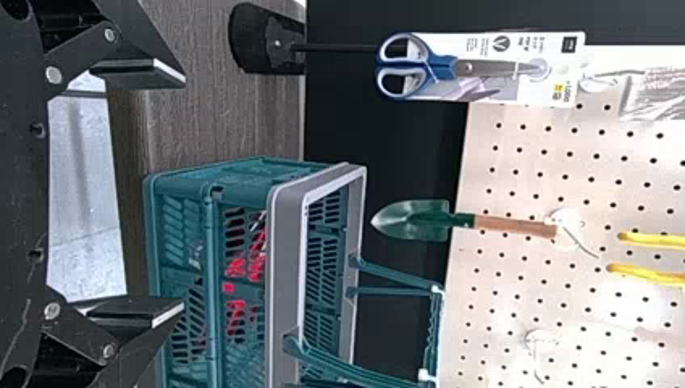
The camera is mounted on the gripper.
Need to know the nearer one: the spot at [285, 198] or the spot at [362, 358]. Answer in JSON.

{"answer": "spot at [285, 198]"}

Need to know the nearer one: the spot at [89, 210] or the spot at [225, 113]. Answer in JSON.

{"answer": "spot at [225, 113]"}

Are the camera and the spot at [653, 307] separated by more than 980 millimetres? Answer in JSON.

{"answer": false}

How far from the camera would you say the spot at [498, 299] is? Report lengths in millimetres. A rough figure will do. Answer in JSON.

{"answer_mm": 500}

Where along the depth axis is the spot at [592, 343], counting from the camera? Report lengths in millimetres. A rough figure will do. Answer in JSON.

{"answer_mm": 472}

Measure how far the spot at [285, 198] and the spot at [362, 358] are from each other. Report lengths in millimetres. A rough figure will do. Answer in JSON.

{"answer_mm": 492}

